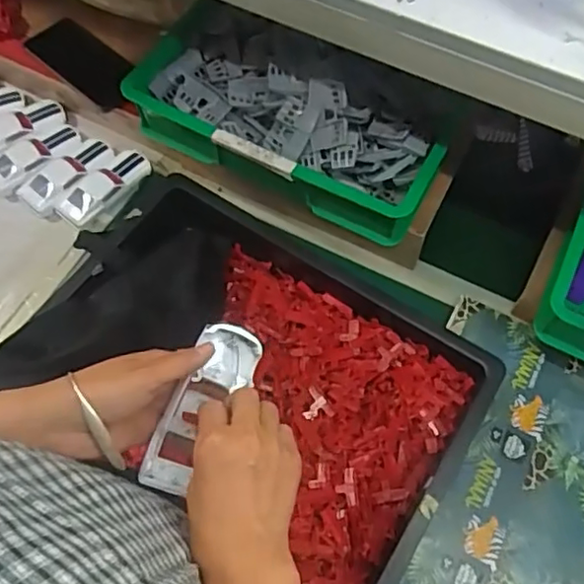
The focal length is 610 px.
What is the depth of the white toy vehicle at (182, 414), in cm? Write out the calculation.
Edges: (242, 328), (162, 492)
True span ≈ 14.7 cm
Span in pixels = √((242 - 162)² + (492 - 328)²) = 182 px
Distance = focal length · true span / span in pixels = 610 · 14.7 / 182 = 49.3 cm
